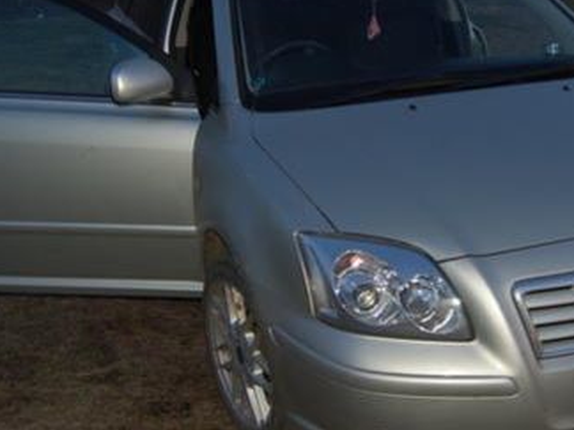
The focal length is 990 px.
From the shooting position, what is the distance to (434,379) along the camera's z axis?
97.1 inches

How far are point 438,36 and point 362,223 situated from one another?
146cm

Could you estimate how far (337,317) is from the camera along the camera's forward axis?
2.61 m

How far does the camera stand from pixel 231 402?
3435 millimetres

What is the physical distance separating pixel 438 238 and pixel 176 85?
1532mm

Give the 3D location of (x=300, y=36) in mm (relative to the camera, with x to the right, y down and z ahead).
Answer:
(50, -675, 3714)

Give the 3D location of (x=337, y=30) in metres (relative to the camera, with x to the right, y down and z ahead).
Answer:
(0.19, -0.70, 3.74)

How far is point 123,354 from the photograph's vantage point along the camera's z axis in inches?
164

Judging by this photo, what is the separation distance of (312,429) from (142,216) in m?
1.35

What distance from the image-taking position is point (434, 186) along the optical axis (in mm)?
2830

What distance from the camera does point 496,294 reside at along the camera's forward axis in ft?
8.14

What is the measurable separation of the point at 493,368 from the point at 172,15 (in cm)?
257

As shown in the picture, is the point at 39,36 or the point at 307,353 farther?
the point at 39,36

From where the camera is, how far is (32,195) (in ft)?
12.7

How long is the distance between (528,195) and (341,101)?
87cm

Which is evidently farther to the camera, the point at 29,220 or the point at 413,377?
the point at 29,220

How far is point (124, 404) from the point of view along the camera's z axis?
3747mm

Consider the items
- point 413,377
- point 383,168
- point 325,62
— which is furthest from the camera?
point 325,62

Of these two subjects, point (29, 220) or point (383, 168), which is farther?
point (29, 220)

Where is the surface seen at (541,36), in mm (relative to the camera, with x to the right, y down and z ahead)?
(1017, -715, 3874)

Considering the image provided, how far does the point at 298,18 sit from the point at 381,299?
60.8 inches

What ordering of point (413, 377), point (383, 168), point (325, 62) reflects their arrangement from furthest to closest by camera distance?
1. point (325, 62)
2. point (383, 168)
3. point (413, 377)

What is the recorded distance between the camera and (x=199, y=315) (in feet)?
14.8
